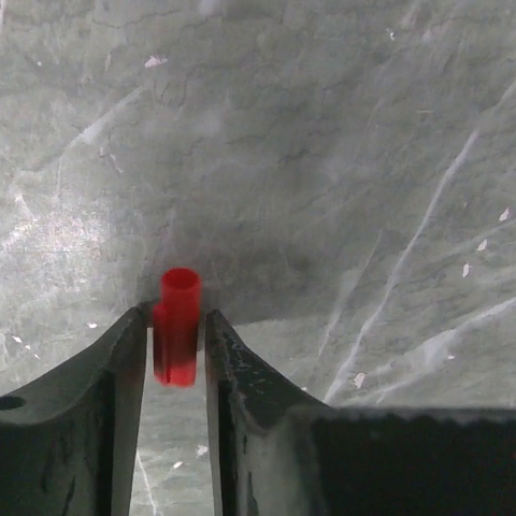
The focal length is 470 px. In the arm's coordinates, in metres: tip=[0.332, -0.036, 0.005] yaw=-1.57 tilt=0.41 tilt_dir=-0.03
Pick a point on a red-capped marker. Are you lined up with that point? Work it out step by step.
Red-capped marker: pixel (174, 314)
Where the gripper would land: (175, 315)
Error right in the image ≈ 0.000 m
Error up in the image ≈ 0.007 m
Image right, in the arm's axes = (cos(yaw), sin(yaw)) = (cos(-1.57), sin(-1.57)) = (0.001, -1.000)
Image up, in the arm's axes = (-sin(yaw), cos(yaw)) = (1.000, 0.001)
Move = error right · image right + error up · image up = 0.000 · (0.001, -1.000) + 0.007 · (1.000, 0.001) = (0.007, 0.000) m
Goal = tip + move = (0.332, -0.036) + (0.007, 0.000) = (0.339, -0.036) m
Distance to move = √(0.007² + 0.000²) = 0.007 m
Lined up (within 0.02 m)? 0.007 < 0.02, so yes
